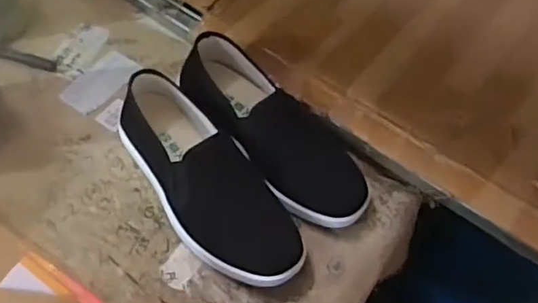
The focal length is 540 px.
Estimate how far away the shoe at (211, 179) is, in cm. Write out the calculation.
Edge pixels: (130, 78), (285, 285)
True span parallel to the image plane ≈ 26.2 cm
Span in the image = √((285 - 130)² + (285 - 78)²) = 259 px
Distance from the camera = focal length · true span / span in the image = 540 · 26.2 / 259 = 54.6 cm
